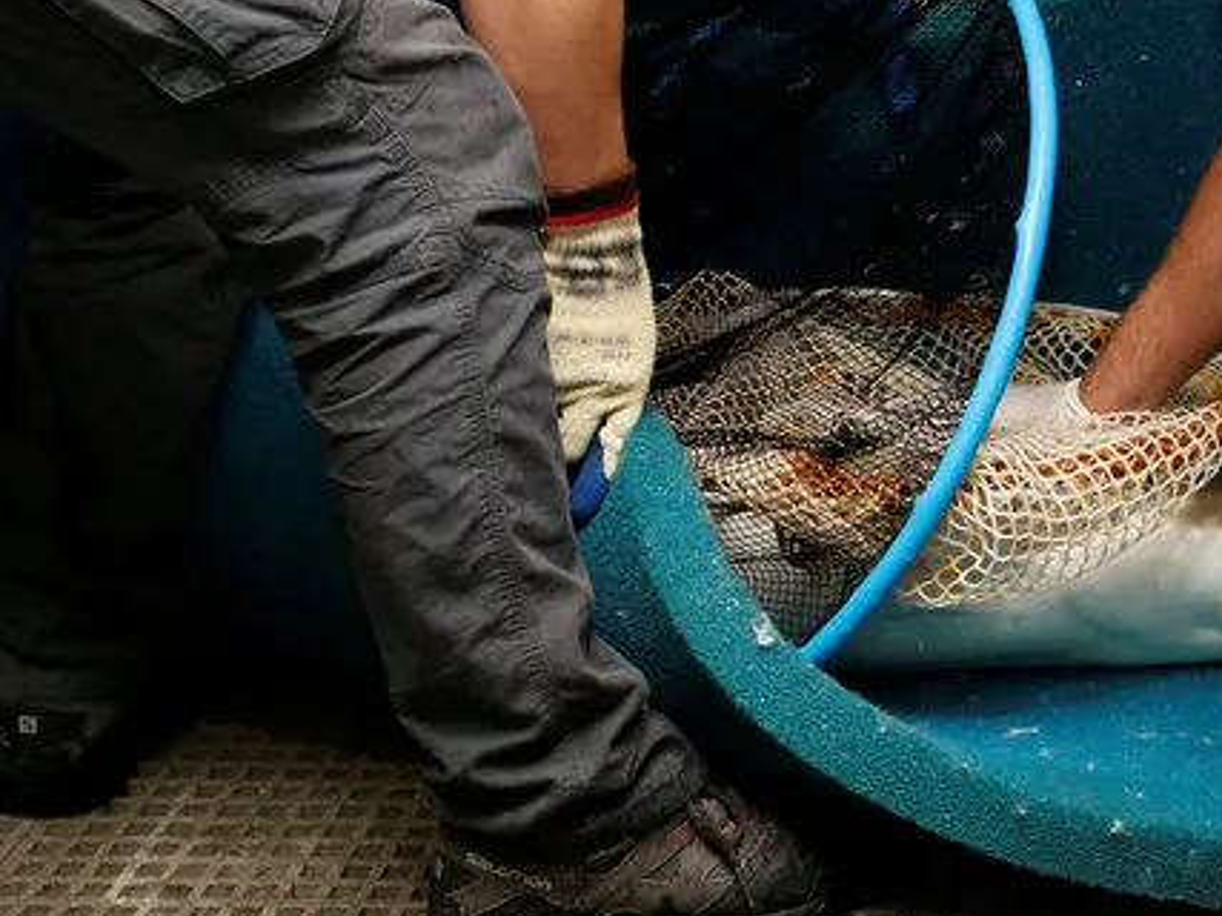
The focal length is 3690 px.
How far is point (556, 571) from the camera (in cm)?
253.9
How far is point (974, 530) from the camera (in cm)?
272.2
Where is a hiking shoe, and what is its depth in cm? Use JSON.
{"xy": [631, 894], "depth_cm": 264.8}
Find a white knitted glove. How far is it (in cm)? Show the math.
Location: (599, 319)
Opposite edges: (596, 190), (605, 476)
Size in pixels = √((605 − 596)² + (476 − 190)²) = 286 px
Physical size ≈ 20.8 cm
Distance = focal length × physical size / size in pixels = 3690 × 20.8 / 286 = 268.4 cm
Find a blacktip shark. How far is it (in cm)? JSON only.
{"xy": [1177, 588], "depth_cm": 284.2}
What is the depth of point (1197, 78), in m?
3.146
